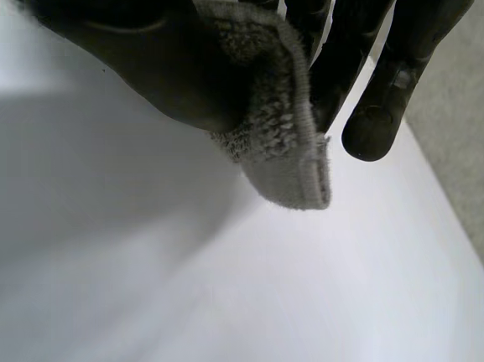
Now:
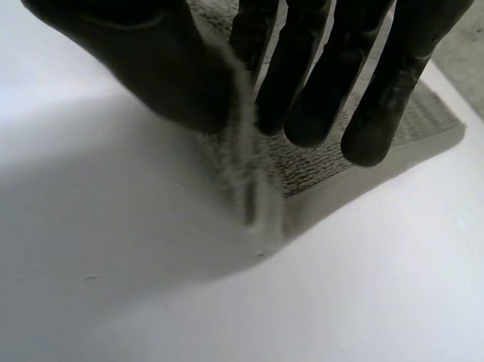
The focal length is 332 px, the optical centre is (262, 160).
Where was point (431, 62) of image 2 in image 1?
hidden
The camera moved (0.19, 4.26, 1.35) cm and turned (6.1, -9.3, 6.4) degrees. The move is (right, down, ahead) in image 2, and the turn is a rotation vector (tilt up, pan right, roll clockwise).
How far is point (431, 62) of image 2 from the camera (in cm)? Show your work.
Match in image 1: hidden, so can't triangulate
Depth ≈ 56.3 cm
